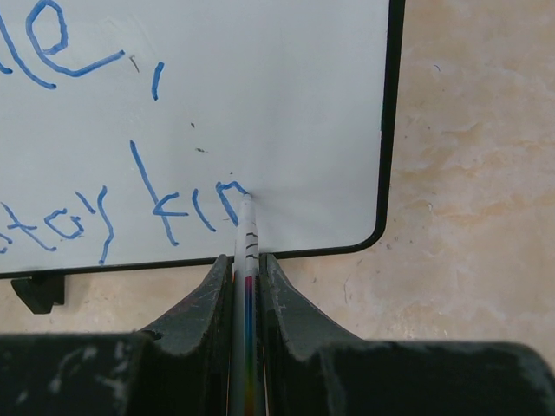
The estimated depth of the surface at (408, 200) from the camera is 26.5 centimetres.
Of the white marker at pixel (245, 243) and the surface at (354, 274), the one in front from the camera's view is the white marker at pixel (245, 243).
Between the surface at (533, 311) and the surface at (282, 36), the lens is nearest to the surface at (282, 36).
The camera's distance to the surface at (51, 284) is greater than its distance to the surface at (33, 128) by 7.9 centimetres.
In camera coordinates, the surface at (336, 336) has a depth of 7.1 centimetres.
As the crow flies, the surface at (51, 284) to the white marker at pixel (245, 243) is 18.3 centimetres.
